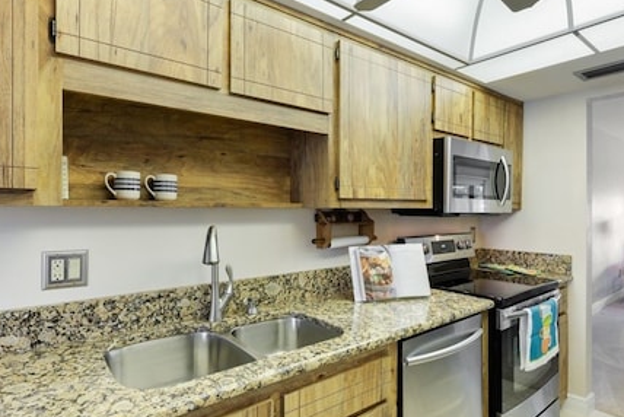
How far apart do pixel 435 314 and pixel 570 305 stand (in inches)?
60.9

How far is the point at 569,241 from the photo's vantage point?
2.61 m

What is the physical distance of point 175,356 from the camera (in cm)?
146

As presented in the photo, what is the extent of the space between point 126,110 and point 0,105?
50 centimetres

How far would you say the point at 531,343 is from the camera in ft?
6.49

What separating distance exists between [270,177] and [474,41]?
1.52m

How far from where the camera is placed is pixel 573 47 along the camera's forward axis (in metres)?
2.00

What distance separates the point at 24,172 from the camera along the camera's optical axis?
105 cm

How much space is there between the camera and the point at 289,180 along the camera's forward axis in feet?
6.38

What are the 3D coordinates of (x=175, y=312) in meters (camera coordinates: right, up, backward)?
(-0.55, -0.43, -1.58)

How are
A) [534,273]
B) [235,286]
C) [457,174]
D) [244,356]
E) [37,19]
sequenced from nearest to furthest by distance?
[37,19] < [244,356] < [235,286] < [457,174] < [534,273]

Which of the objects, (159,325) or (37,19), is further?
(159,325)

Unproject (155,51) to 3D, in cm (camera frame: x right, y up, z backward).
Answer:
(-50, 50, -124)

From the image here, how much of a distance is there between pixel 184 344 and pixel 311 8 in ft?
4.74

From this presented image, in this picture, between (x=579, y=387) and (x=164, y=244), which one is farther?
(x=579, y=387)

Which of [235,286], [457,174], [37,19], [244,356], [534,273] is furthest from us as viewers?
[534,273]

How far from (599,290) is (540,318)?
3995 mm

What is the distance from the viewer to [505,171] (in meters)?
2.50

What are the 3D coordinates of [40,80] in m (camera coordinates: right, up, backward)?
(-0.74, 0.35, -1.08)

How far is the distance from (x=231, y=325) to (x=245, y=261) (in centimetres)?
33

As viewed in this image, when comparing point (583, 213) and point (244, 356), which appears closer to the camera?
point (244, 356)

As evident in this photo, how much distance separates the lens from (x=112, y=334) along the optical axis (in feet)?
4.68

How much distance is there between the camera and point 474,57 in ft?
7.63
